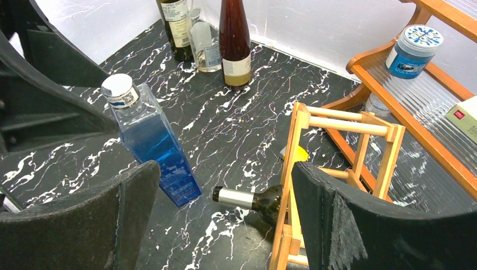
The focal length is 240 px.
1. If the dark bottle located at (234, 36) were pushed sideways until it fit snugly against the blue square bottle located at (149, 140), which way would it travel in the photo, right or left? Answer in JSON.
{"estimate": "left"}
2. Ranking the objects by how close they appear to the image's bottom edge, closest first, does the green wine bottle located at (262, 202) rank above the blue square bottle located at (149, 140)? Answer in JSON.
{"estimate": "yes"}
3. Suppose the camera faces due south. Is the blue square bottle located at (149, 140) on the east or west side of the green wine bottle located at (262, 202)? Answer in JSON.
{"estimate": "east"}
